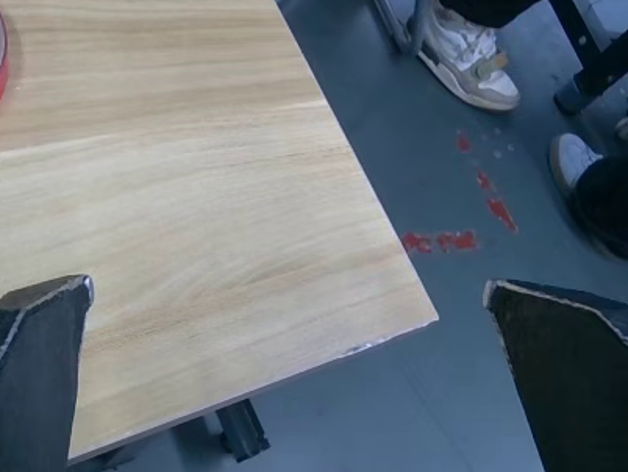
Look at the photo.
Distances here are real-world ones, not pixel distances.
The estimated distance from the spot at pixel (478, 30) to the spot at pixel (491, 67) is 7.9 cm.
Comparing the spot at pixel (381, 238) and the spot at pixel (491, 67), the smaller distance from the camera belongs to the spot at pixel (381, 238).
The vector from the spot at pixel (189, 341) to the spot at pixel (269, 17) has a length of 15.3 cm.
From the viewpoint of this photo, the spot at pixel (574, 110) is 137.1 cm away.
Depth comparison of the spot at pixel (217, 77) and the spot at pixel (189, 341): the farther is the spot at pixel (217, 77).
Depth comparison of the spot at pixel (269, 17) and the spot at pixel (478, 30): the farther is the spot at pixel (478, 30).
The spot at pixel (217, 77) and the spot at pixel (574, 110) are 128.9 cm apart.
